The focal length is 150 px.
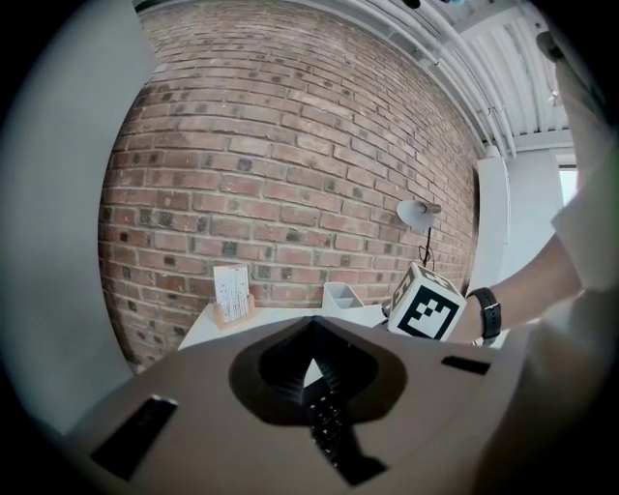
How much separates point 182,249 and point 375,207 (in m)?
0.633

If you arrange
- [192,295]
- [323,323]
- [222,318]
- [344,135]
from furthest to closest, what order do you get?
[344,135] > [192,295] > [222,318] > [323,323]

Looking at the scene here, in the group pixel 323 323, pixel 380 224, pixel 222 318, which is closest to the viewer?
pixel 323 323

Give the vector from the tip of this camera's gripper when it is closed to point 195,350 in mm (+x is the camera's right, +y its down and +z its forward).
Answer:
(-60, -6, -62)

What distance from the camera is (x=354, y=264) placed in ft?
1.630

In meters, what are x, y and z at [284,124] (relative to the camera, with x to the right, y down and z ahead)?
(-0.076, -0.371, 0.360)

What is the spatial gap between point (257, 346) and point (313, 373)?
23.4cm

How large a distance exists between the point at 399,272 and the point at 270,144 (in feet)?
2.259

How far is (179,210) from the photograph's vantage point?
1.018 feet

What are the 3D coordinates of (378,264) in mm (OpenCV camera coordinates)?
(267, 68, 533)

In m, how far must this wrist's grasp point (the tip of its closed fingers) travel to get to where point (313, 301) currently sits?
0.379

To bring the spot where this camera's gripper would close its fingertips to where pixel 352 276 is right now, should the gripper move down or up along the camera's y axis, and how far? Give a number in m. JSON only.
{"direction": "down", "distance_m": 0.050}

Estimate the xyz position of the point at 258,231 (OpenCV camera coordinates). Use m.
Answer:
(-0.141, -0.042, 0.387)

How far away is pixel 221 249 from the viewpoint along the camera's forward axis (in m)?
0.362

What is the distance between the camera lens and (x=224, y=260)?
368mm

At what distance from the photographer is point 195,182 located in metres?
0.314

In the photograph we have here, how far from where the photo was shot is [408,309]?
0.398 ft

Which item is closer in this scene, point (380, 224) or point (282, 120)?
point (282, 120)

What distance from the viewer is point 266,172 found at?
14.55 inches

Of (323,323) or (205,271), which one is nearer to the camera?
(323,323)

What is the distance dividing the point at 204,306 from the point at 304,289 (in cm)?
31.2

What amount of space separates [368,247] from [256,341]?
0.504 m

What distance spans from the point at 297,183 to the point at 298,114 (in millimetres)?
237

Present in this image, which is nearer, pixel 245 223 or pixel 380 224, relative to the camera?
pixel 245 223

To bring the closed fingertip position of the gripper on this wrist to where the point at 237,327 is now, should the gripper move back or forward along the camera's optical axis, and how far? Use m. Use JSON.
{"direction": "forward", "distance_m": 0.190}

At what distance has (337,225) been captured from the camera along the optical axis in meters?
0.456

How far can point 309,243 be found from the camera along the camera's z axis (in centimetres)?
43.7
